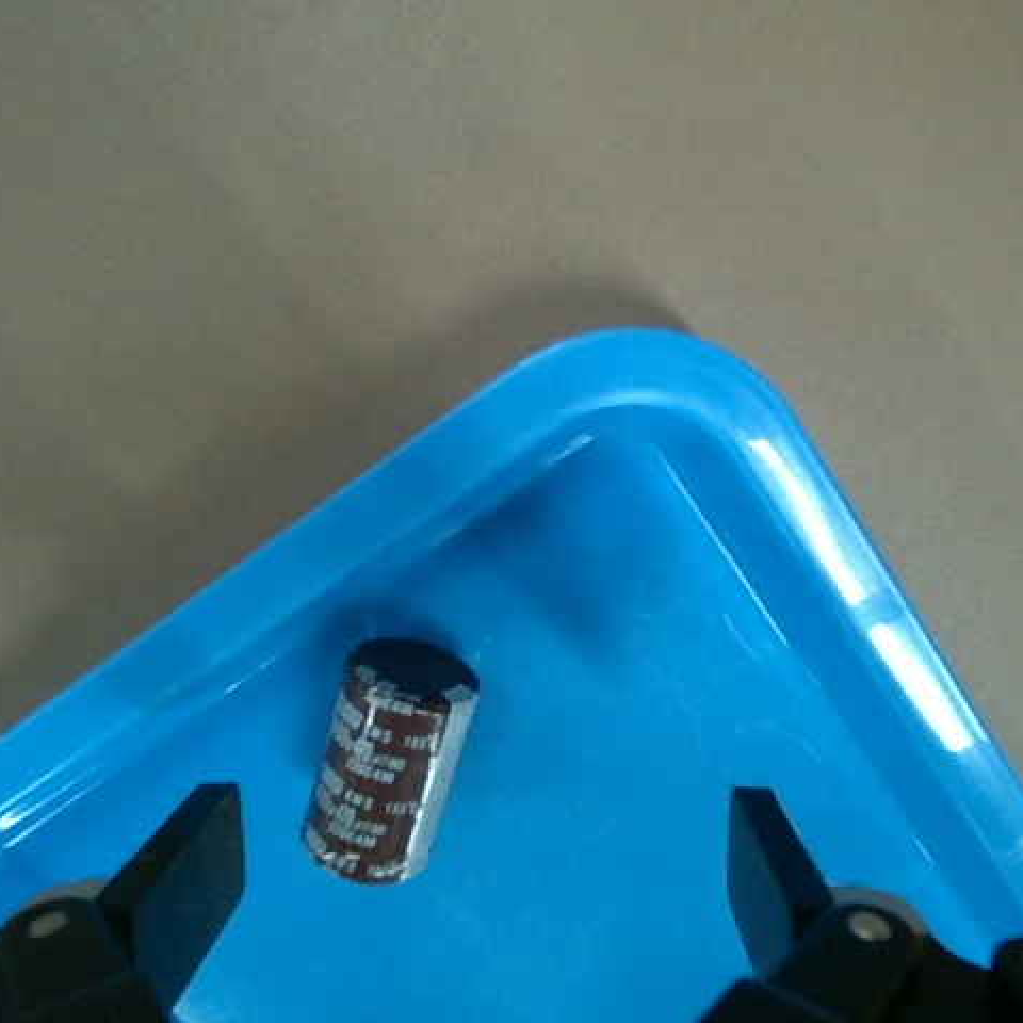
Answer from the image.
What would you say the width of the dark brown capacitor is? Measure in inches. Return JSON.
Answer:
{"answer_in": 1.1}
Work out how long the dark brown capacitor is. Measure in inches. Return JSON.
Answer:
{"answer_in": 2.1}
What's the distance to the dark brown capacitor from the camera position? Measure in inches. Return JSON.
Answer:
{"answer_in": 6.6}
